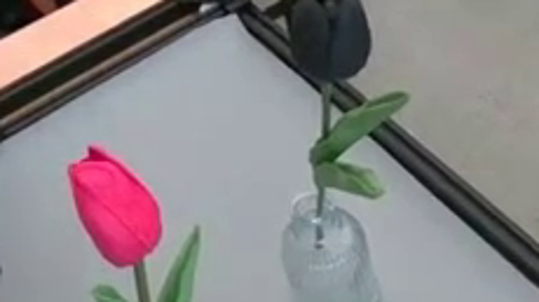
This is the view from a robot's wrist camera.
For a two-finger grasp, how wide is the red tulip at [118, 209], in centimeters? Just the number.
2.6
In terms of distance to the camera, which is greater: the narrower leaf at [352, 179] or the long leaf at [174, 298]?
narrower leaf
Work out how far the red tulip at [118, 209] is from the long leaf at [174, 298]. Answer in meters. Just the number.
0.052
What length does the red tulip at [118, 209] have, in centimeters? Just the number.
4.4
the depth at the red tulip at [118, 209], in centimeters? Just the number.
27.7
